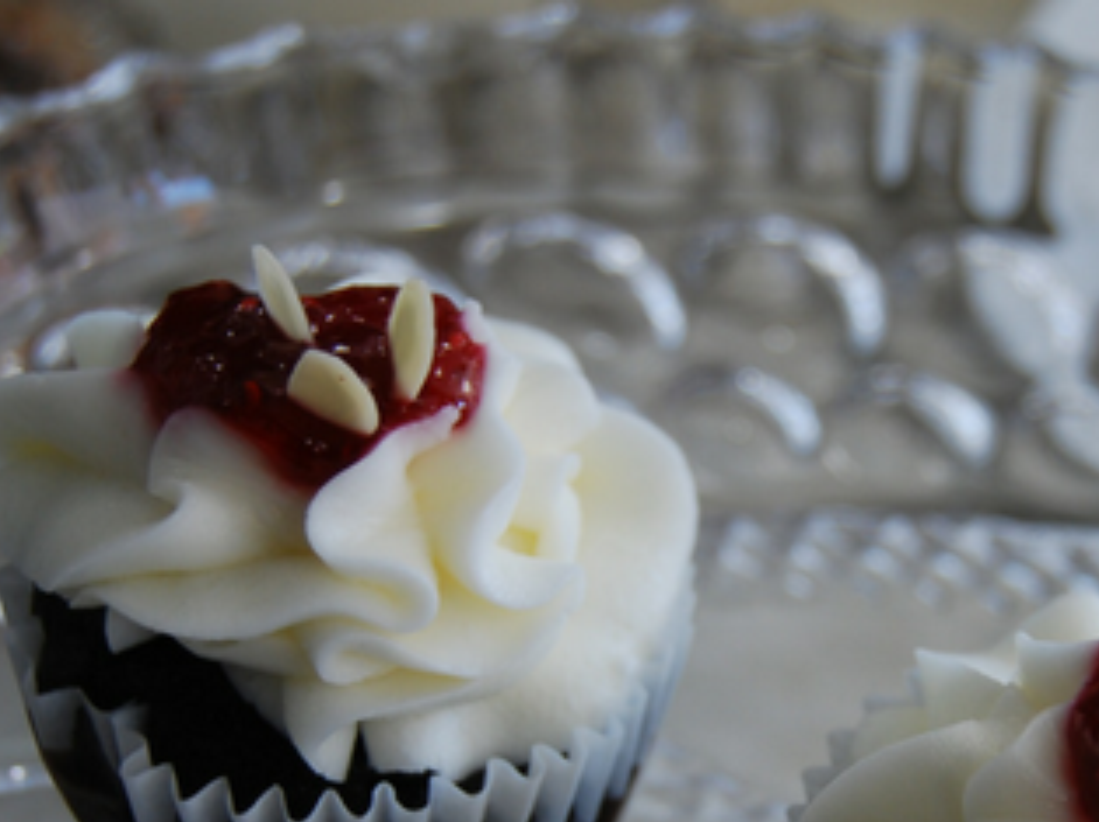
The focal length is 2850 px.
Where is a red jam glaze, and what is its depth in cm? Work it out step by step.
Position in the image: (264, 358)
Edges: (138, 362), (484, 379)
Size in the image = √((484 − 138)² + (379 − 362)²) = 346 px
Physical size ≈ 3.4 cm
Distance from the camera = focal length × physical size ÷ size in the image = 2850 × 3.4 ÷ 346 = 28.0 cm
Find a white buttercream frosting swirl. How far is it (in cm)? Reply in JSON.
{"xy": [365, 561], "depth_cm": 27.6}
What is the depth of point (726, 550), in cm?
37.4
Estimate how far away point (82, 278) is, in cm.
37.1
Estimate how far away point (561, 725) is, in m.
0.290
